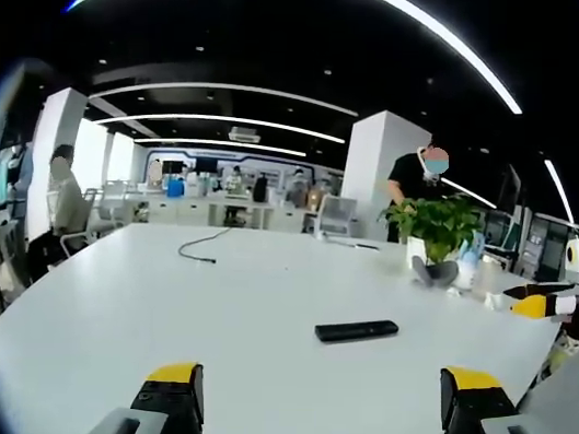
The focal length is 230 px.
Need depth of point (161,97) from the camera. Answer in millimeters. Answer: The camera is 3190mm from point (161,97).
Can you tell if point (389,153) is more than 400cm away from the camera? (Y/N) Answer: N
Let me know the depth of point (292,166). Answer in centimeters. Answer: Point (292,166) sits about 498.7cm away.
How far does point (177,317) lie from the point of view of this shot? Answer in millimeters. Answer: 320mm or so.
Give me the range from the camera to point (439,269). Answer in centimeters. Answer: Close to 63.7cm.
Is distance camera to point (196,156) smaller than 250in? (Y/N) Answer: Y
